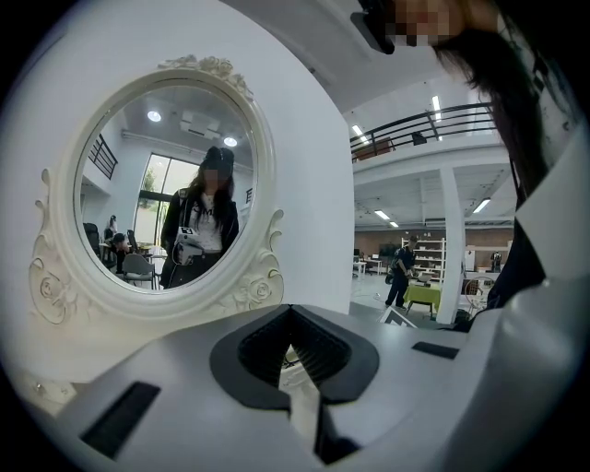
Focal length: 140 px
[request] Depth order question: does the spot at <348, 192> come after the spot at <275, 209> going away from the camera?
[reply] Yep.
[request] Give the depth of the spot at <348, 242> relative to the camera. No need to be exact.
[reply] 74 cm.
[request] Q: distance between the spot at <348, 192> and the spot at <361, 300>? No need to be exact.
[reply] 340 cm.
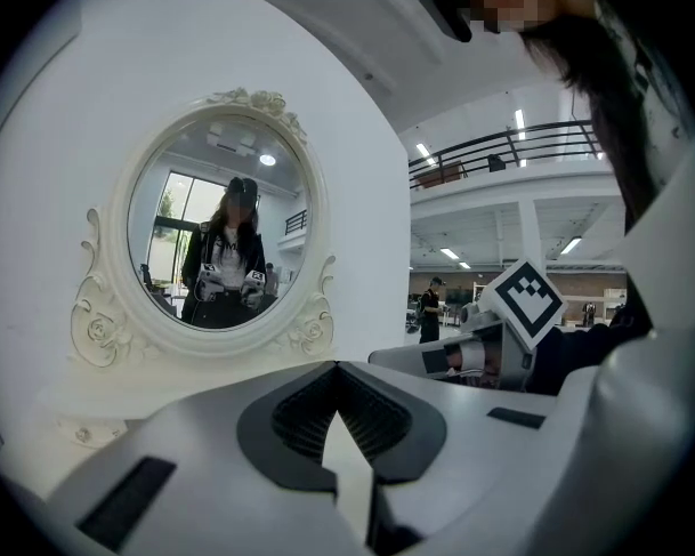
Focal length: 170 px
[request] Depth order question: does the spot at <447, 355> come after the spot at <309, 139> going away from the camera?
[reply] Nope.
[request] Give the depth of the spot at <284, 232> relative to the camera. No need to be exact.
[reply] 44 cm.
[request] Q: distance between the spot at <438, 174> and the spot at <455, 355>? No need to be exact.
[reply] 369 cm.
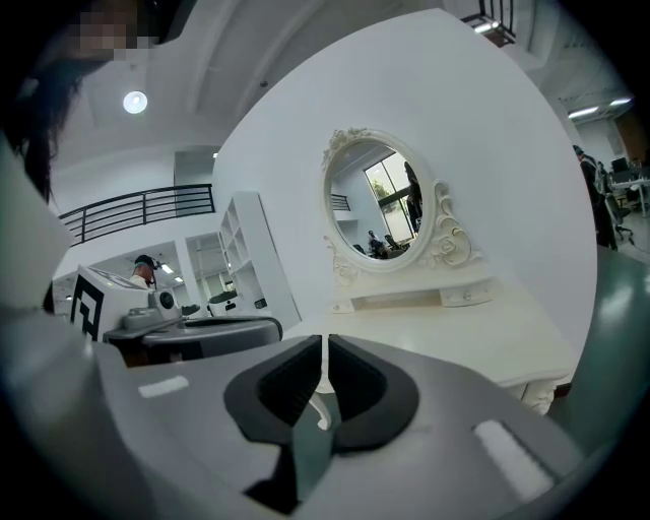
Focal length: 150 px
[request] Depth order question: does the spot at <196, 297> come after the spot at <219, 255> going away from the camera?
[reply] Nope.
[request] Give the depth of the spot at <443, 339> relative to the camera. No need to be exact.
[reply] 31 cm.
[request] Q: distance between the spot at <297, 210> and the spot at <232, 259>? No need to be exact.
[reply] 117 cm.
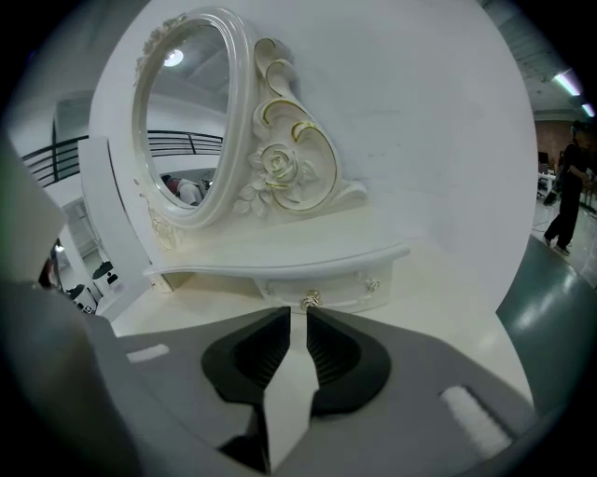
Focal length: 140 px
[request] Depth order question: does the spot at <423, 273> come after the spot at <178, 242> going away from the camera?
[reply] Nope.
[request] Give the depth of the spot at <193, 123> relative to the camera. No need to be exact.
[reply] 281 cm.
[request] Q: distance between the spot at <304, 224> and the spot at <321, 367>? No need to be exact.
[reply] 19 cm.
